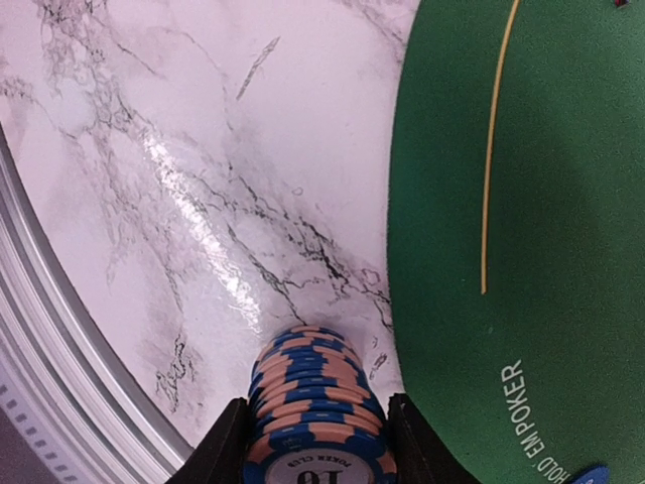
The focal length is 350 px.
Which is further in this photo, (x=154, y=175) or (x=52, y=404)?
(x=52, y=404)

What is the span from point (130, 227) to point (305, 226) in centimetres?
7.1

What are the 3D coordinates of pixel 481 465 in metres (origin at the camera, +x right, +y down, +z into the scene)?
(0.084, 0.114, 0.136)

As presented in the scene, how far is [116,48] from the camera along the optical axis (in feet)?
0.38

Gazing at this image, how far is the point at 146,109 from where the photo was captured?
0.390 feet

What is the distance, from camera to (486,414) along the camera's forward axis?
131 millimetres

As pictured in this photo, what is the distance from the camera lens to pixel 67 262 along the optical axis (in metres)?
0.13

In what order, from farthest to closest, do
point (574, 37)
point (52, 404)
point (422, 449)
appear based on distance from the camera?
point (52, 404) > point (574, 37) > point (422, 449)

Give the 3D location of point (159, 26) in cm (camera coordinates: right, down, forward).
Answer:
(-6.3, -8.6, 11.4)

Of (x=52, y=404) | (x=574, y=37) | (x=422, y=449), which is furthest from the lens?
(x=52, y=404)

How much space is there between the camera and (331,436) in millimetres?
71

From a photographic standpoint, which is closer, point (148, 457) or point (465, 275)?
point (465, 275)

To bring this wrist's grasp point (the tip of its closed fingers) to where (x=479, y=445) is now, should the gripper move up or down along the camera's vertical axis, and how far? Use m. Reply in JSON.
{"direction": "down", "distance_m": 0.047}

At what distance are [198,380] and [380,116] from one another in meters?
0.13

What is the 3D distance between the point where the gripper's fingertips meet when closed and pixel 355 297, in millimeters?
47

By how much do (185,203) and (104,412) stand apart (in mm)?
122

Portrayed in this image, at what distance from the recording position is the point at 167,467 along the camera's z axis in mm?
146

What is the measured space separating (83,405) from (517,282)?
21.8 centimetres

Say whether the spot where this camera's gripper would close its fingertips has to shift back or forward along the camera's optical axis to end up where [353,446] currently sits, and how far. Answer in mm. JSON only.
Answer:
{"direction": "back", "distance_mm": 22}

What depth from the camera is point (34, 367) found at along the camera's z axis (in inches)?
5.55

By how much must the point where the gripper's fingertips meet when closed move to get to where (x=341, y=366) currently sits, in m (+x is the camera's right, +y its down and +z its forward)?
(0.007, -0.015, 0.003)

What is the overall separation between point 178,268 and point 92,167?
0.06 m

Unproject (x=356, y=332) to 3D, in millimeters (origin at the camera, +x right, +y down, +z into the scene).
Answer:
(16, 35, 129)

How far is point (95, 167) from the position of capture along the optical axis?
12.3 cm

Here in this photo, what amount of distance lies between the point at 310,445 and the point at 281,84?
0.11 metres

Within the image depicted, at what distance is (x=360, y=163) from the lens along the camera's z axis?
120 millimetres
